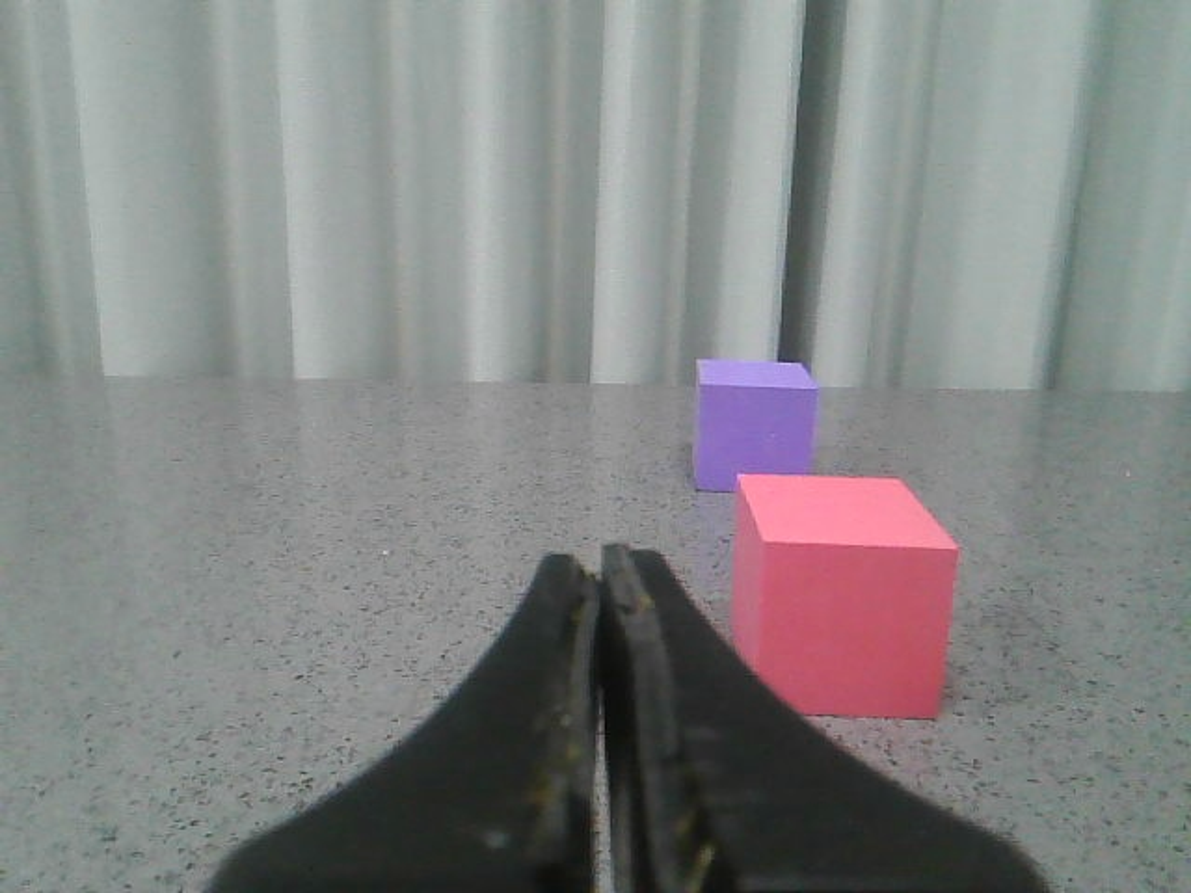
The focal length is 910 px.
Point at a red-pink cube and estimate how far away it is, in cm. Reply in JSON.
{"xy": [845, 566], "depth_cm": 28.5}
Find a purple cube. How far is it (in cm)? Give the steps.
Location: (754, 413)
Opposite edges: (697, 424), (814, 428)
Apparent size = √((814 - 697)² + (428 - 424)²) = 117 px
Real size ≈ 6.1 cm
Depth = focal length × real size / apparent size = 910 × 6.1 / 117 = 47.4 cm
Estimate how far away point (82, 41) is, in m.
0.64
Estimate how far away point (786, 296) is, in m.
0.74
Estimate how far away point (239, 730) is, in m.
0.28
